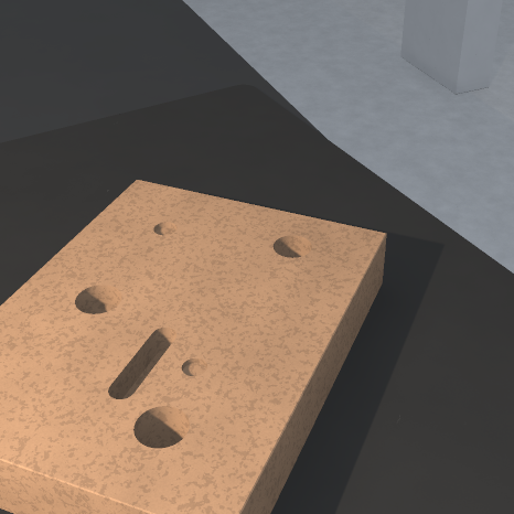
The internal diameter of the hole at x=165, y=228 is 0.013 m.
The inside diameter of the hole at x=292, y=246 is 0.021 m.
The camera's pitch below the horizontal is 36°.
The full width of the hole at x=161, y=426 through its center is 0.023 m.
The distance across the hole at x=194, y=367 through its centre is 0.012 m.
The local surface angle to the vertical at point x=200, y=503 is 90°.
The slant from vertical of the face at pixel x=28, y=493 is 0°.
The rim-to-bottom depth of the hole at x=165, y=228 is 0.004 m.
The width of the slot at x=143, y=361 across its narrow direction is 0.012 m.
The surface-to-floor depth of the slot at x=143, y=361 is 0.015 m.
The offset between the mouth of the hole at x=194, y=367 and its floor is 0.003 m.
